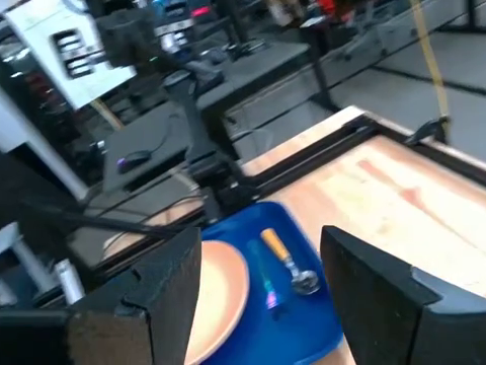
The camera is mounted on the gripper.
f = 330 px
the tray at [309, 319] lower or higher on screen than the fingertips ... lower
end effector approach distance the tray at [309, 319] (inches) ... 10.7
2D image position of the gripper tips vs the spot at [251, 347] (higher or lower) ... higher
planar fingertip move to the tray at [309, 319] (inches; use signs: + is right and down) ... (3.7, 11.3)
